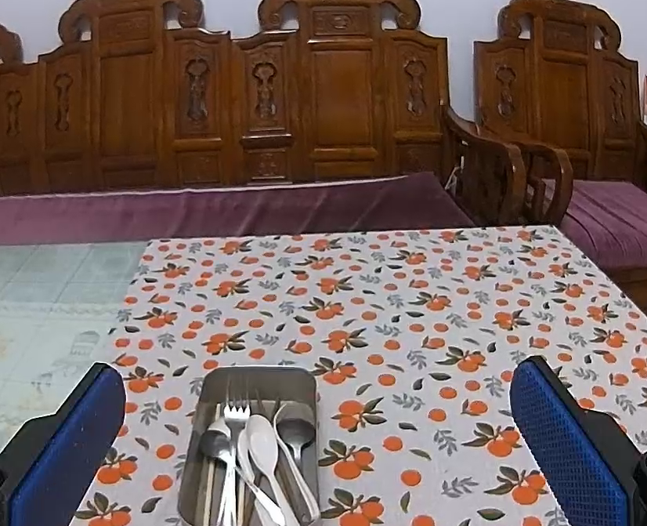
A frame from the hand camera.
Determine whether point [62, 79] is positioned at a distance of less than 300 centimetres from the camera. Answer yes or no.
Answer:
yes
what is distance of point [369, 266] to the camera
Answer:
82.0 centimetres
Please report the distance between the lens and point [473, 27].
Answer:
143.9 centimetres
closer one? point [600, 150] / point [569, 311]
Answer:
point [569, 311]
